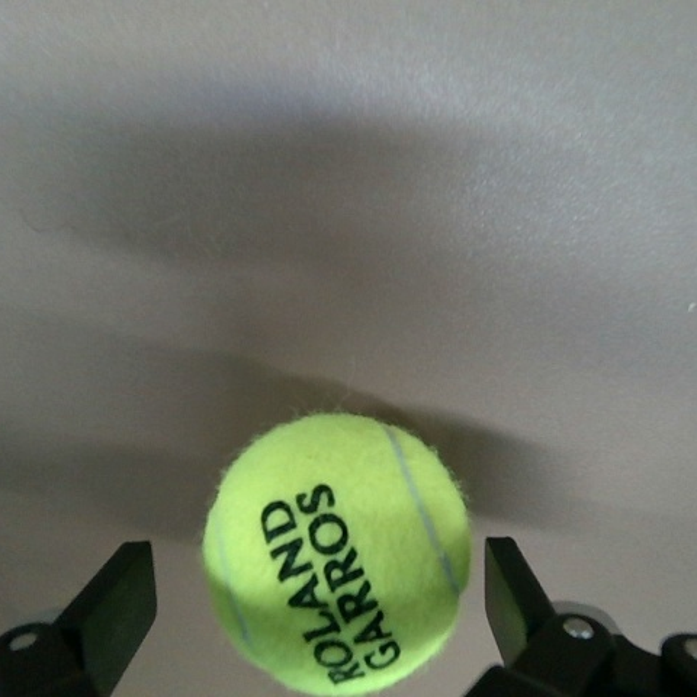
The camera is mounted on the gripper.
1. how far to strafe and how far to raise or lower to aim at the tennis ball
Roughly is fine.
0 inches to the right / 1 inch up.
